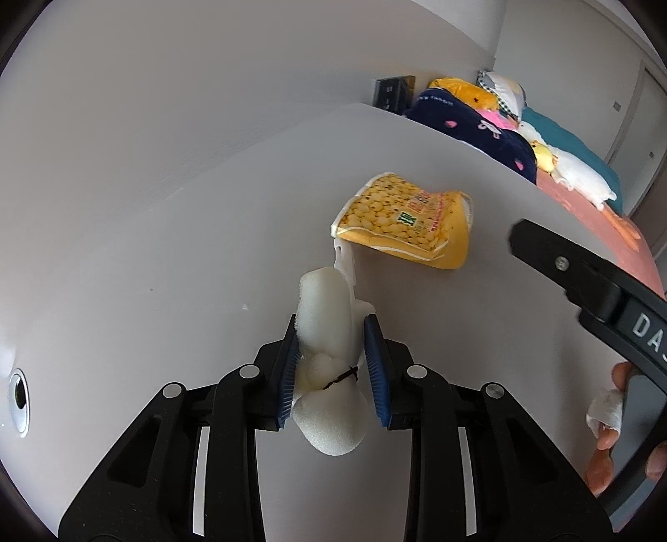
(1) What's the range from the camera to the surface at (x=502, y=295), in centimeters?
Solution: 15.9
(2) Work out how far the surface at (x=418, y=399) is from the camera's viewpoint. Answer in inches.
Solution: 2.6
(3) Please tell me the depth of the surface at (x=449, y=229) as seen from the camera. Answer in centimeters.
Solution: 15.2
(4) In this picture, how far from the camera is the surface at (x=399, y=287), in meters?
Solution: 0.158
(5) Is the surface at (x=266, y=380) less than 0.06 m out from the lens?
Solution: No.
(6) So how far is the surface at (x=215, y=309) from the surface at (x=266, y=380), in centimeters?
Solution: 7.9
